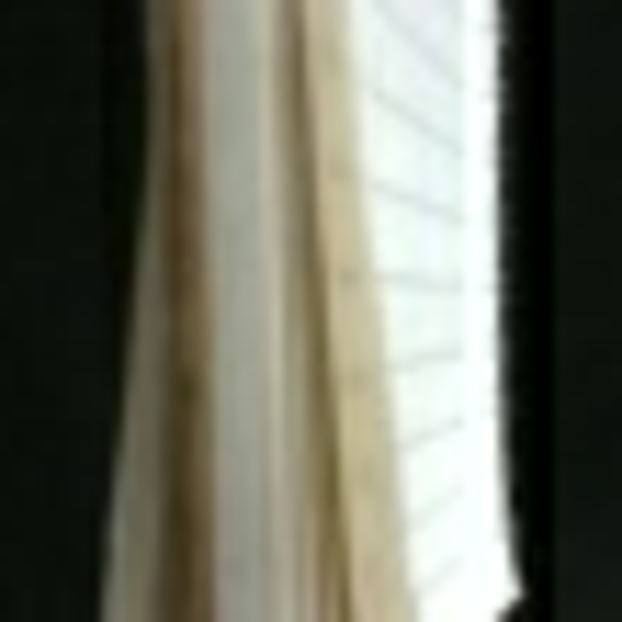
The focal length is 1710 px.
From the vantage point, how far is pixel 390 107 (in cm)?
16.3

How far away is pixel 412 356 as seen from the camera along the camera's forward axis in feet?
0.56

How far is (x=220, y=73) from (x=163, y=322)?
1.6 cm

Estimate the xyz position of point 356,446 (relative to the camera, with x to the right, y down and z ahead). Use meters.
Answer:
(0.003, 0.009, 0.108)

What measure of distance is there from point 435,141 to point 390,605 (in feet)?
0.29

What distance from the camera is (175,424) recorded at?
0.359 ft

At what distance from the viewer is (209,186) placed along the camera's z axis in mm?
108

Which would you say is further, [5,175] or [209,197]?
[5,175]

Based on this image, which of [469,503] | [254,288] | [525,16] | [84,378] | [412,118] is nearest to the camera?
[254,288]

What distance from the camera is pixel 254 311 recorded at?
10.7 centimetres

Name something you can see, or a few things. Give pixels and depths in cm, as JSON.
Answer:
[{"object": "book", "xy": [299, 356], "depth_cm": 10.8}]

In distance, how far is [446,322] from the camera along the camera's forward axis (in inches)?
7.59

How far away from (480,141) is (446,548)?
0.06 metres

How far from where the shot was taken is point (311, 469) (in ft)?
0.36

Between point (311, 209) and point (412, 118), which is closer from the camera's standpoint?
point (311, 209)

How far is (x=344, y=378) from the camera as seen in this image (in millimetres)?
108

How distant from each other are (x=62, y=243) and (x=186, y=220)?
51.2cm

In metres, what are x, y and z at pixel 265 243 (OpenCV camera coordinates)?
(-0.003, -0.004, 0.107)
